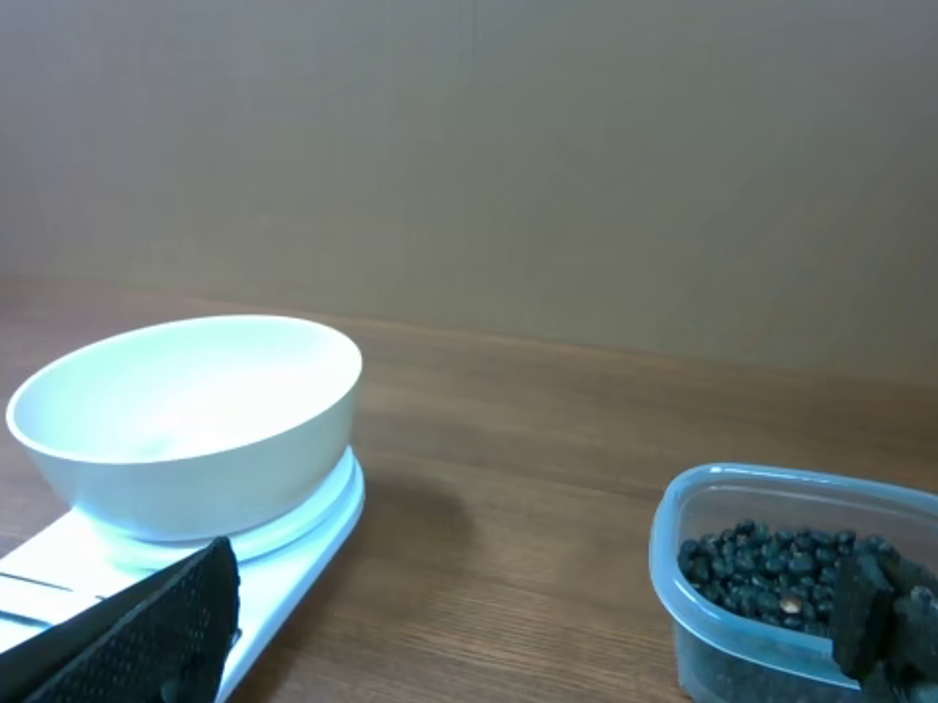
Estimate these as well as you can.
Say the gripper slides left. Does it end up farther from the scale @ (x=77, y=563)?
No.
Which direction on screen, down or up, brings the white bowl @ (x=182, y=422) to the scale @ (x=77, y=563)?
Down.
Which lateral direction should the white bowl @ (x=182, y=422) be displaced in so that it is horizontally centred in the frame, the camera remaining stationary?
Right.
